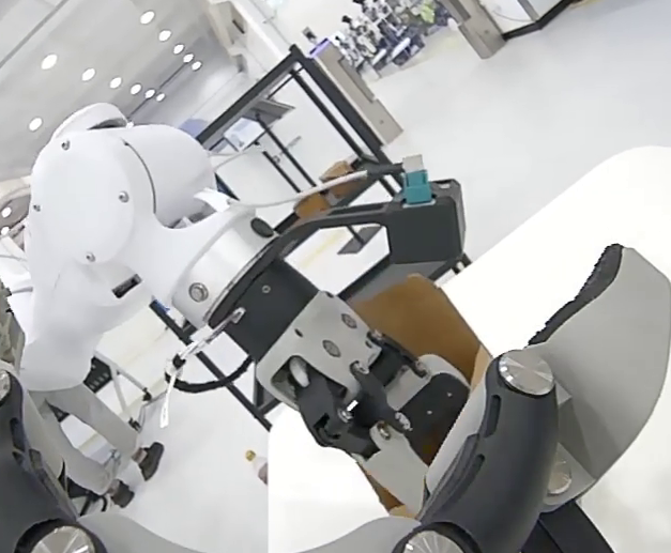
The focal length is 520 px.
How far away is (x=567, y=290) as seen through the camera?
20.70 inches

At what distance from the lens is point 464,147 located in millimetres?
3447

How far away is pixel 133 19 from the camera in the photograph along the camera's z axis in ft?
18.045

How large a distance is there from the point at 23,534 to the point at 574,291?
52.6 centimetres

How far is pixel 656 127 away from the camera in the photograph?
2111mm

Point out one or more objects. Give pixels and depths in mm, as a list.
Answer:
- carton (426, 309): 363 mm

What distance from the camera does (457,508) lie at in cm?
7.0

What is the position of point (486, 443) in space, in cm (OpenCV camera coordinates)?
(2.0, 2.4, 7.7)

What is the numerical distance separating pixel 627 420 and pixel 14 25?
5656mm

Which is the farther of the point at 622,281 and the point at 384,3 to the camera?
the point at 384,3

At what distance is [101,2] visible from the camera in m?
5.096

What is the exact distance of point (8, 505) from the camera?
0.222 ft

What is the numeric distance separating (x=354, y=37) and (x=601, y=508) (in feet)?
18.413

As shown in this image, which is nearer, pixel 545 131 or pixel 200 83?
pixel 545 131

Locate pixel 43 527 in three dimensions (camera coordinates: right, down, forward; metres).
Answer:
(-0.039, 0.033, 0.066)

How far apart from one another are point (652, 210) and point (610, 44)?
3.162 m

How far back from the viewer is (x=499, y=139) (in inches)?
123.64
